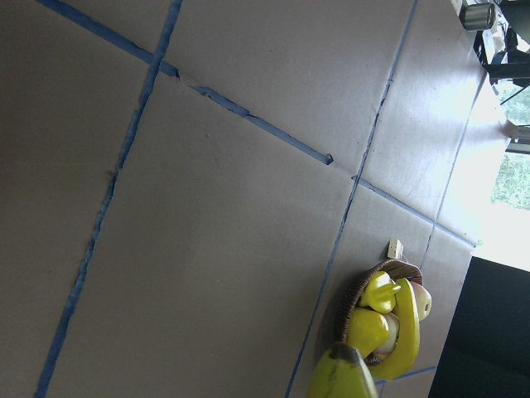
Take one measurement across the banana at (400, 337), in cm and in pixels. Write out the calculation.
Real span ≈ 15.8 cm
Opposite edges: (387, 380), (414, 294)
Apparent span = √((414 - 387)² + (380 - 294)²) = 90 px
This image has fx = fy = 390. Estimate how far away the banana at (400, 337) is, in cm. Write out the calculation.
Depth = focal length × real span / apparent span = 390 × 15.8 / 90 = 68.5 cm
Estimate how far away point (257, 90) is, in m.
0.444
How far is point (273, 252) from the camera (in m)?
0.524
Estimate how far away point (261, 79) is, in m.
0.444
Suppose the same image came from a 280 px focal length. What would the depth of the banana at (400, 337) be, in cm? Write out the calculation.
Depth = focal length × real span / apparent span = 280 × 15.8 / 90 = 49.2 cm
